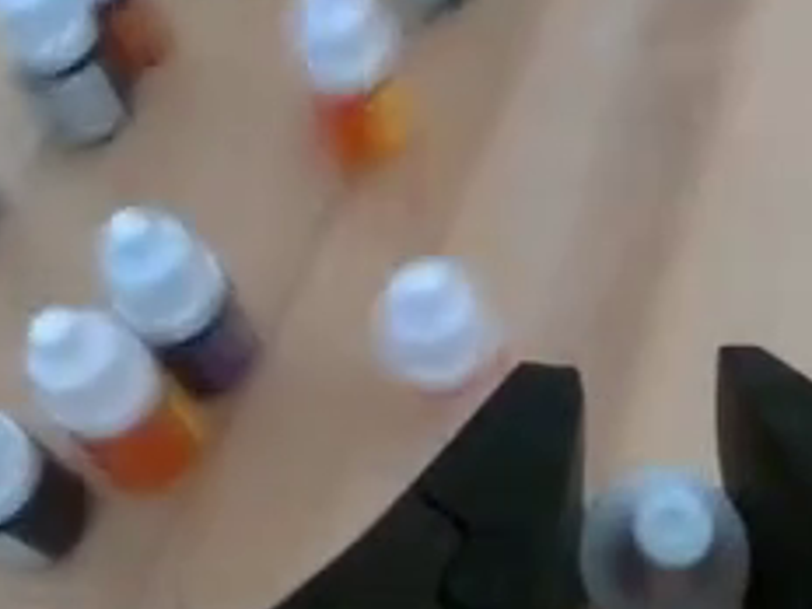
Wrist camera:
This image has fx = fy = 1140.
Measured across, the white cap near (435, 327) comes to 20 millimetres.
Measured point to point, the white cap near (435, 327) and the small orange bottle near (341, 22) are 66 millimetres apart.
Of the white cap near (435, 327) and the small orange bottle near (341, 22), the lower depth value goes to the white cap.
